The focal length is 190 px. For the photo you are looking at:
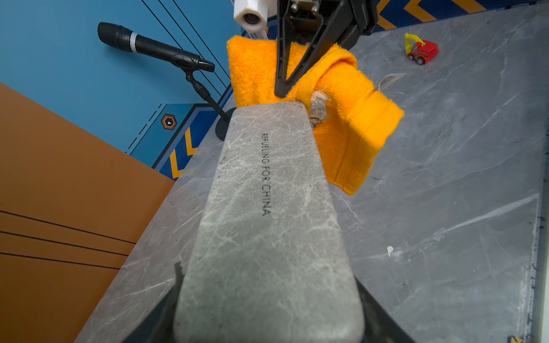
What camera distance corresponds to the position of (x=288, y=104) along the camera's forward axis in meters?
0.165

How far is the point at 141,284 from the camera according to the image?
47.6 centimetres

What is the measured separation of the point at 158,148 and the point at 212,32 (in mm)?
397

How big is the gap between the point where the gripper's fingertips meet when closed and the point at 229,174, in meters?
0.058

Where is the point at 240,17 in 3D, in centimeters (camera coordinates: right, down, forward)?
(-3.3, -16.0, 21.8)

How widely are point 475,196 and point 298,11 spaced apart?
12.31 inches

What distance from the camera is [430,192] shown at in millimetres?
283

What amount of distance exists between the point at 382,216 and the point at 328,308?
0.915 feet

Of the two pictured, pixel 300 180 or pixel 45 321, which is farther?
pixel 45 321

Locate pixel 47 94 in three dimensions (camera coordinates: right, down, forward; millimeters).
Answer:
(-452, -141, 392)

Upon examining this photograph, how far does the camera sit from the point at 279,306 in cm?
6.7

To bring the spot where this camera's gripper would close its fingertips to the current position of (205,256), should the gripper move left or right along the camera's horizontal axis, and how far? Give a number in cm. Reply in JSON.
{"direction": "left", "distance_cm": 2.7}

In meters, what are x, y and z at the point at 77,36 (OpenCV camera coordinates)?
(-0.405, -0.262, 0.407)

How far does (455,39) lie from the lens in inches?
14.91

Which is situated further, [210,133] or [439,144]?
[210,133]

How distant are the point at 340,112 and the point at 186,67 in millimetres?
427

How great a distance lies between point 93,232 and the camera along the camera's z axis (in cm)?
49.5

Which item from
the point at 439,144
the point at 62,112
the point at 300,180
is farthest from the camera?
the point at 62,112

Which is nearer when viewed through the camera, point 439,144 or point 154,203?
point 439,144

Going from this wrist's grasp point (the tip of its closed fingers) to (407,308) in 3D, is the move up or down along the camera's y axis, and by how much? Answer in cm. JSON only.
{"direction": "down", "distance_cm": 11.3}

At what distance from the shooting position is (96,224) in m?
0.497

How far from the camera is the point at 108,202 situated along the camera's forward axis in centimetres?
50.8

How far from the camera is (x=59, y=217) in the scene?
442 millimetres

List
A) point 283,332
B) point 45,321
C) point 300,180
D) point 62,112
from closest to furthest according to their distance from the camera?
point 283,332 < point 300,180 < point 62,112 < point 45,321

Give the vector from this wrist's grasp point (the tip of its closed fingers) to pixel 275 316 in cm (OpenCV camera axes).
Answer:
(0.2, -0.4, -3.0)

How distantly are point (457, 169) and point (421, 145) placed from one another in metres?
0.057

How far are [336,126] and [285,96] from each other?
5.3 cm
